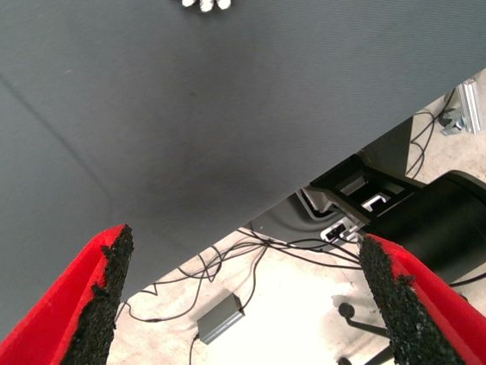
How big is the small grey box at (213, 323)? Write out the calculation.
Actual size ~ 22.1 cm
Opposite edges: (199, 335), (240, 302)
Apparent size = sqrt((240 - 199)**2 + (335 - 302)**2) = 53 px
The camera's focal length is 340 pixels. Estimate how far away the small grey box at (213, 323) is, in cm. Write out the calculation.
Distance = focal length * actual size / apparent size = 340 * 22.1 / 53 = 141.8 cm
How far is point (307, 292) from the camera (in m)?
1.504
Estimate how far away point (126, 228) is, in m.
0.091
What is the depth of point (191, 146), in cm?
18.7
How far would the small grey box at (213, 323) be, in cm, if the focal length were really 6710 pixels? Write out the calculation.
Distance = focal length * actual size / apparent size = 6710 * 22.1 / 53 = 2797.9 cm
